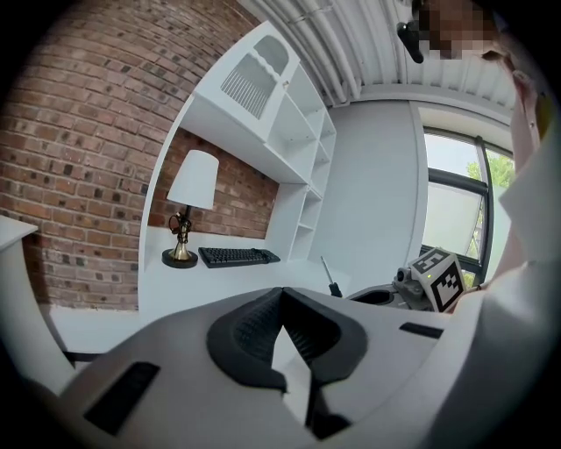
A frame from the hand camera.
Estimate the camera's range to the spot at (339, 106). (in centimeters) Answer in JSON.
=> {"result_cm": 117.9}
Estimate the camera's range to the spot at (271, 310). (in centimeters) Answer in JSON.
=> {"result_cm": 8.8}
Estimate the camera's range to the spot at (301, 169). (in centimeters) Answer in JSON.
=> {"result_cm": 80.2}
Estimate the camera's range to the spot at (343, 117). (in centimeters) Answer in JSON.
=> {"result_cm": 123.8}
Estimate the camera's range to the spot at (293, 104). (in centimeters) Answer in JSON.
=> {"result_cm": 53.5}
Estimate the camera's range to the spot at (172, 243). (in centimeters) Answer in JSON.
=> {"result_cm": 46.0}
